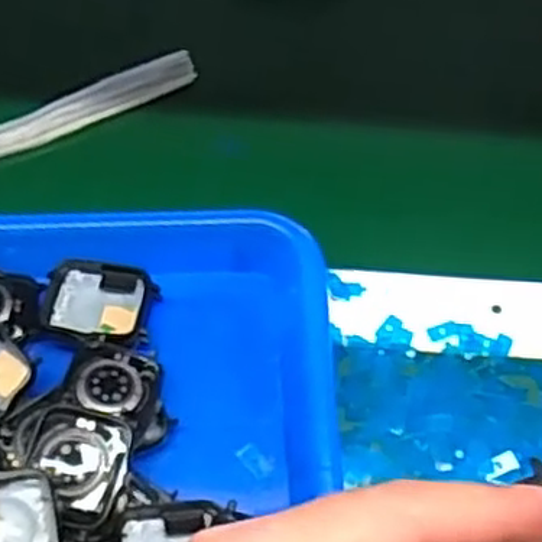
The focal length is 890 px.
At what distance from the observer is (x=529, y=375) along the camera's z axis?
40.2 cm

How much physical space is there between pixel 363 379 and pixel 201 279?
0.087 meters

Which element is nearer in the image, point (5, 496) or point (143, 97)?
point (5, 496)

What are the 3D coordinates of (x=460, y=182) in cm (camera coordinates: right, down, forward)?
(12.1, -5.6, 56.5)

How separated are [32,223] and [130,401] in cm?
10.1

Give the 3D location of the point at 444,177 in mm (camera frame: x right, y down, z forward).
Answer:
(111, -60, 566)

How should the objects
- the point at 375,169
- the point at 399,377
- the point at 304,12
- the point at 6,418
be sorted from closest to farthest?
1. the point at 6,418
2. the point at 399,377
3. the point at 375,169
4. the point at 304,12

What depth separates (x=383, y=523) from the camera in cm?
19.4

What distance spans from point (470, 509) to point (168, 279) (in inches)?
9.46

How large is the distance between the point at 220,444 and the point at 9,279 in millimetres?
119

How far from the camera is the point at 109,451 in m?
0.340

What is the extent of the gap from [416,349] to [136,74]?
21.3 centimetres

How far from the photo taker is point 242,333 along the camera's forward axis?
403mm

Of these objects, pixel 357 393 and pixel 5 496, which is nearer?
pixel 5 496

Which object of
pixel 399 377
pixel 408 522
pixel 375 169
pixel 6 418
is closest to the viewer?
pixel 408 522

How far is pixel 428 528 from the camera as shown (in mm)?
195

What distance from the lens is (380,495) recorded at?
0.198 metres

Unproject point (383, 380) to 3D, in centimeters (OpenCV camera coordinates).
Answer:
(5.0, 4.9, 39.8)

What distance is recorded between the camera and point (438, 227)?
1.889 feet

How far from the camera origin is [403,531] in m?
0.194

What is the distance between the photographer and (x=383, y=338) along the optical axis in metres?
0.408

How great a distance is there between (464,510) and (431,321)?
0.221 metres

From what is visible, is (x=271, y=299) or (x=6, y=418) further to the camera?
(x=271, y=299)
